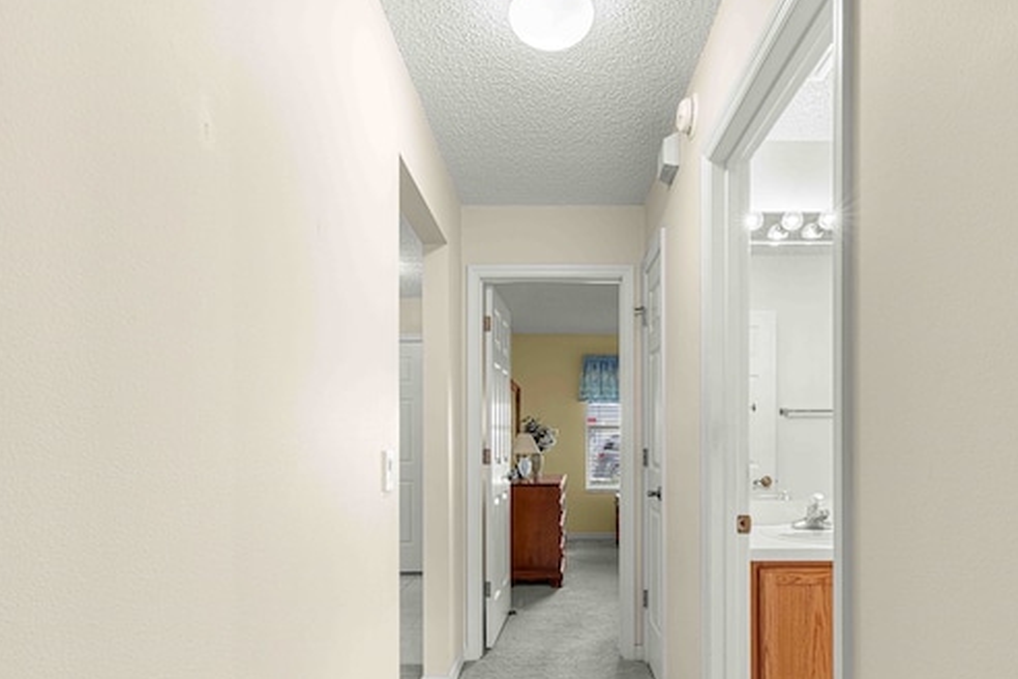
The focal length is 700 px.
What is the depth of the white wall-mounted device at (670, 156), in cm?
256.1
